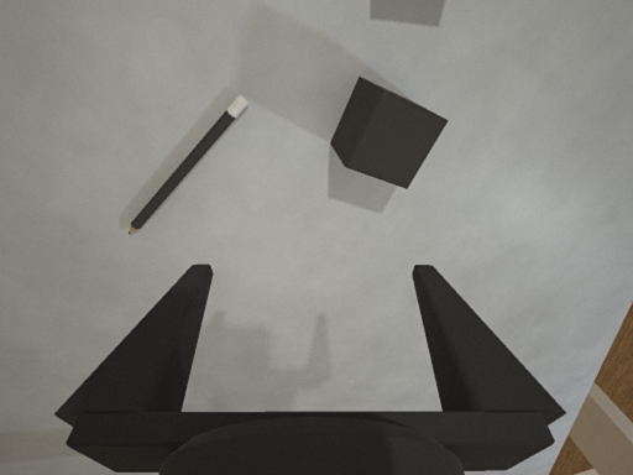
Looking through the camera, pixel [281, 256] is about 286 millimetres away.
Looking through the camera, the cube at pixel [385, 134] is about 188 millimetres away.
Looking through the camera, the pencil at pixel [189, 162] is about 219 millimetres away.
Looking through the camera, pixel [555, 161] is about 278 millimetres away.
